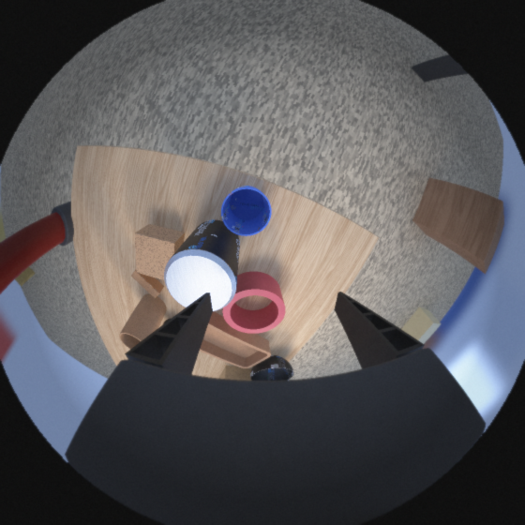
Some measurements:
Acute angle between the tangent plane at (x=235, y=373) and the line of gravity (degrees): 0
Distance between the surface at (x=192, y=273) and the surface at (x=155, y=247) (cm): 10
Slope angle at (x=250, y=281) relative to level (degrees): 90
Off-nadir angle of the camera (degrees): 29
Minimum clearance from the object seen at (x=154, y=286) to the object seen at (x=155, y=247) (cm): 2
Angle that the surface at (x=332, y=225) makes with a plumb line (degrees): 90
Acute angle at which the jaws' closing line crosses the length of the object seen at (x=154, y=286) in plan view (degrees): 53
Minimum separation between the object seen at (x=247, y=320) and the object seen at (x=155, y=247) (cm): 8
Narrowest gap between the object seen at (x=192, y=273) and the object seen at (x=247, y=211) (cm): 1
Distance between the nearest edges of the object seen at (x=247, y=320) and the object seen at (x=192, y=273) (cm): 3
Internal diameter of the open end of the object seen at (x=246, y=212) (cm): 5
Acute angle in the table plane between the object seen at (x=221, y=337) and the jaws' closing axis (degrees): 43
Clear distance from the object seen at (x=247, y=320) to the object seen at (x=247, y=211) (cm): 8
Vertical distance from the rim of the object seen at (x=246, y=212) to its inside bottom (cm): 6
